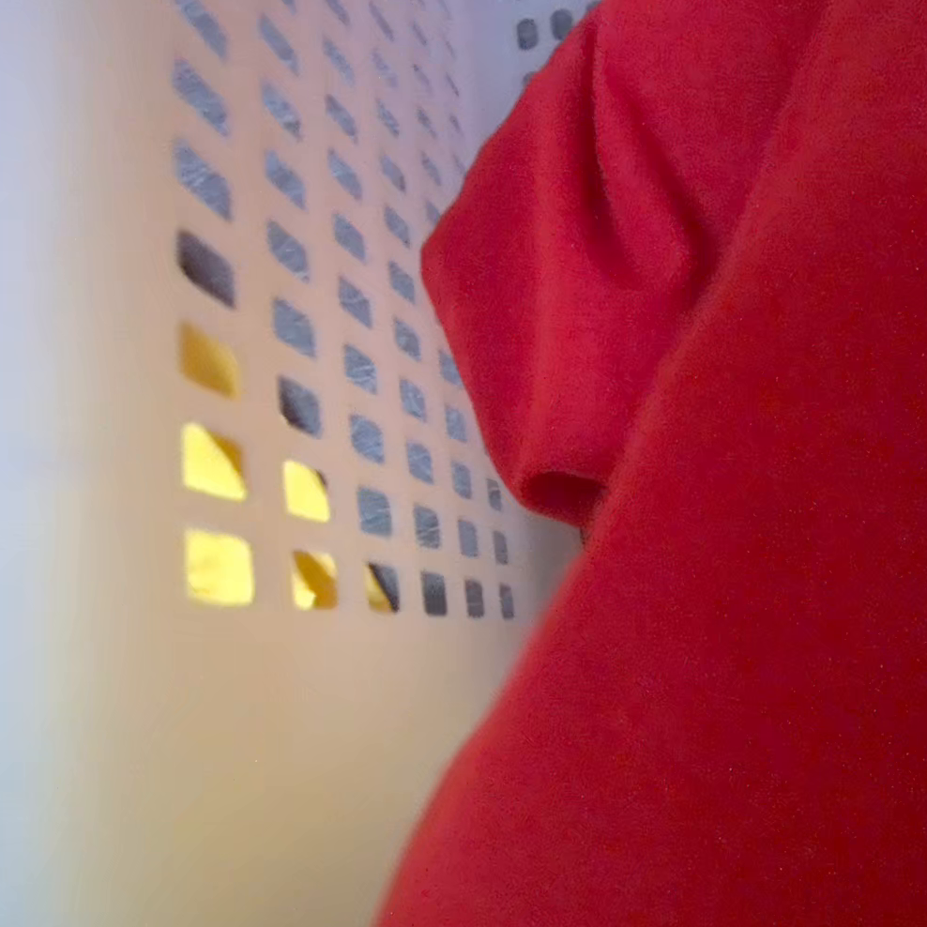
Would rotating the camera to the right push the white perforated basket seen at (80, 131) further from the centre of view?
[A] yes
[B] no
[A] yes
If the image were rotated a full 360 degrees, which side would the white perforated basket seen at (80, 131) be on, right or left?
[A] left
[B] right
[A] left
